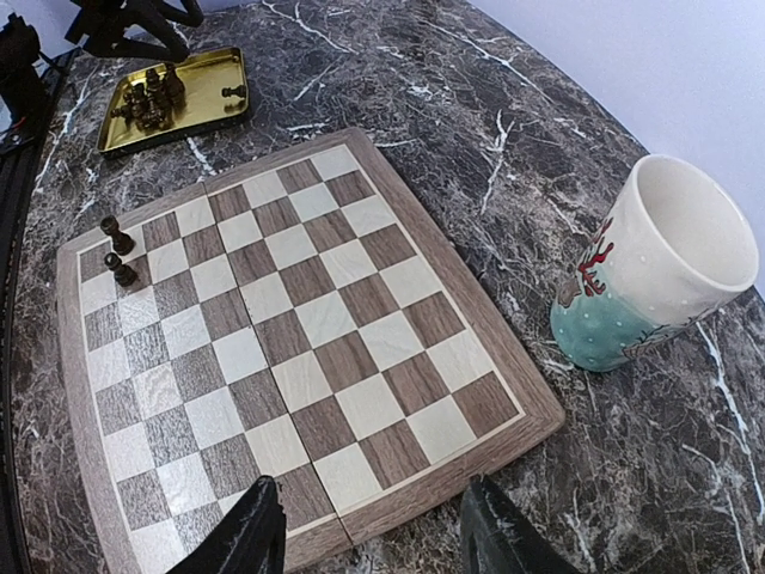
How far ahead of the fingertips, along the approach axis, is the coral-patterned mug? Use mm.
Answer: 83 mm
How far ahead of the fingertips, along the approach axis, is the dark pawn at <123, 244>? Use mm.
Answer: 194 mm
How far ahead of the fingertips, along the approach axis, is the board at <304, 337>? Use mm.
Answer: 146 mm
Looking at the image, how far left or right of the fingertips is the board? Use mm.
Answer: 42 mm to the left
How far laterally do the gripper fingers have to travel to be aligned with the dark pawn at <123, 244>? Use mm.
Answer: 188 mm to the left
Quick one: is the coral-patterned mug leftward of the tool tip? (Y/N)
Answer: N
